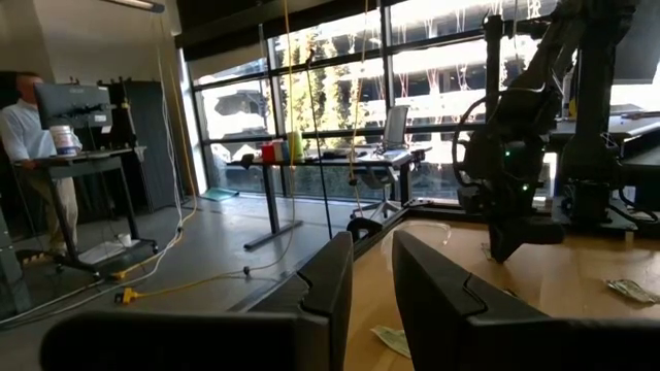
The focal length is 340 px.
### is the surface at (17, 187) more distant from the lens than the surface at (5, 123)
Yes

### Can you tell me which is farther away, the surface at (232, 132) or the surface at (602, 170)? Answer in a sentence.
That's the surface at (232, 132).

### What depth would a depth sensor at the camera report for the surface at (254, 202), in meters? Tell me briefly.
About 4.23 m.

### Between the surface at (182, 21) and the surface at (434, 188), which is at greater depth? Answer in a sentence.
The surface at (182, 21) is the farther one.

